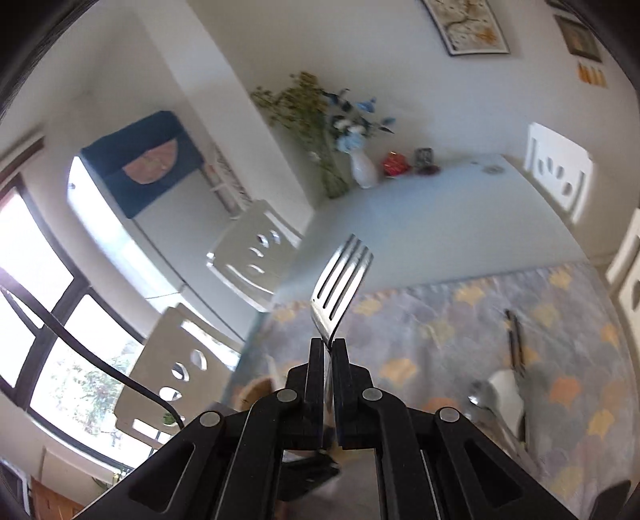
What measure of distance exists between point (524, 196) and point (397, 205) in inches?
16.10

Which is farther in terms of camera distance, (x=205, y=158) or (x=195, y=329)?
(x=205, y=158)

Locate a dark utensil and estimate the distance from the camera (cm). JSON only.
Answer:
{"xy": [517, 346], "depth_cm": 27.4}

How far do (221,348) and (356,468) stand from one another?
0.473 meters

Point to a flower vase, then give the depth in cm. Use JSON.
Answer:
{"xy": [362, 168], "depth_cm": 85.3}

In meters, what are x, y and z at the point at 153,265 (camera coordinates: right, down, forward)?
(-0.718, -0.070, 0.880)

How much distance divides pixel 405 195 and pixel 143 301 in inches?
62.89

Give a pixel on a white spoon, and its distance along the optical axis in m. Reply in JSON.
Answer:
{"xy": [506, 388], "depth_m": 0.244}

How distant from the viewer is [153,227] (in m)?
0.867

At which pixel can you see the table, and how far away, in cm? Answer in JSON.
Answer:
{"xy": [440, 224], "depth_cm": 56.4}

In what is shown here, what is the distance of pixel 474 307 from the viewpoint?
0.359 metres

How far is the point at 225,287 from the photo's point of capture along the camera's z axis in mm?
1210

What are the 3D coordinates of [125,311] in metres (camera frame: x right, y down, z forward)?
(-1.301, 0.197, 1.244)

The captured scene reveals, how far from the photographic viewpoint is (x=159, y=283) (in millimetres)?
986

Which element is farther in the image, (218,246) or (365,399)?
(218,246)

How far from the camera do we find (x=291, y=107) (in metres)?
0.752

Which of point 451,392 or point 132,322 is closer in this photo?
point 451,392

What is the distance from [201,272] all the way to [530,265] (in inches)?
48.45

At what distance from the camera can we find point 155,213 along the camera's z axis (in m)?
0.870

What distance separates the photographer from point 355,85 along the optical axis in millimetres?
689

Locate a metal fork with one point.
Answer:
(340, 288)

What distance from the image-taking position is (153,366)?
0.452 metres
